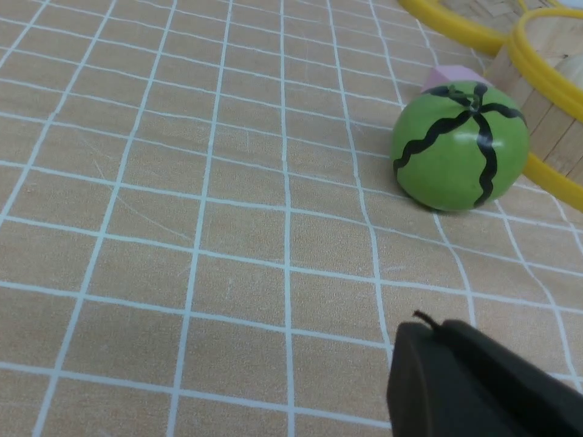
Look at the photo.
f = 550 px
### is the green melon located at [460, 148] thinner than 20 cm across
Yes

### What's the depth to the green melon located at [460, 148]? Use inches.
About 11.5 in.

